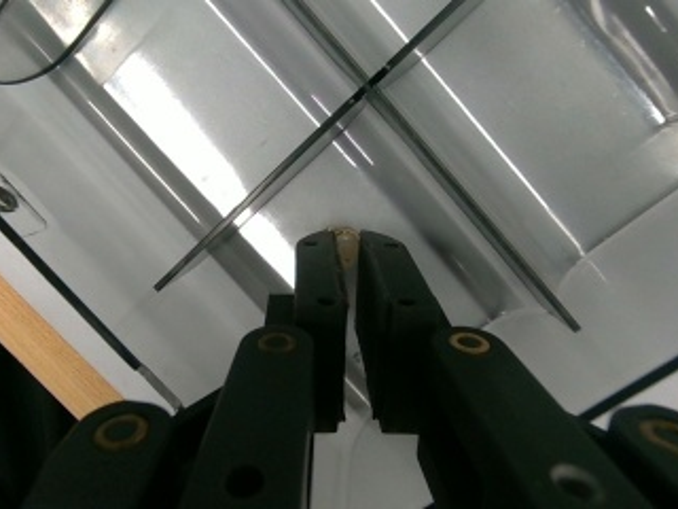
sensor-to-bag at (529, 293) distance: not in frame
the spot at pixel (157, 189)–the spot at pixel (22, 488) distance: 0.166m
